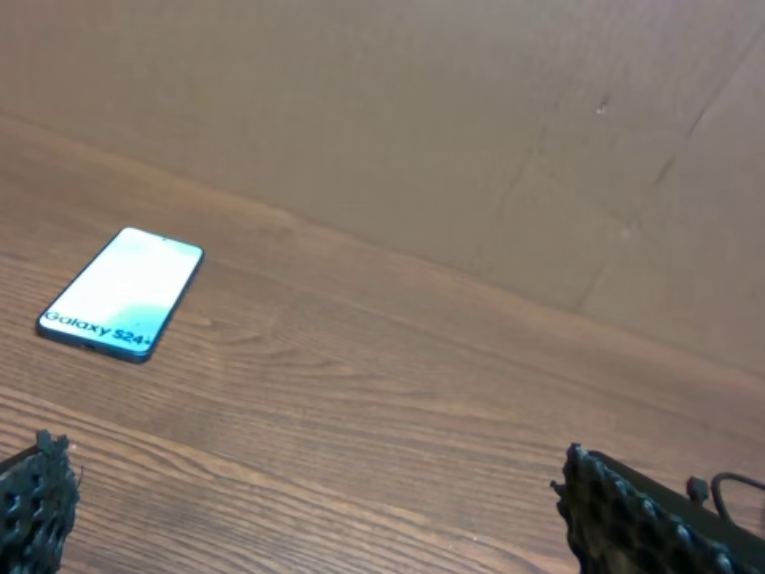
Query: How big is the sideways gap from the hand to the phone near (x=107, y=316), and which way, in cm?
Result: 14.6 left
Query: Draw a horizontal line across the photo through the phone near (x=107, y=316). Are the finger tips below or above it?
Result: below
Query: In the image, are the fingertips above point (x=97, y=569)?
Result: yes
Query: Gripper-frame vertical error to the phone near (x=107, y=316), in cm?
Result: 10.0 down
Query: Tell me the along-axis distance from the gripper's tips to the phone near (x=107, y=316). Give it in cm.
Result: 23.6
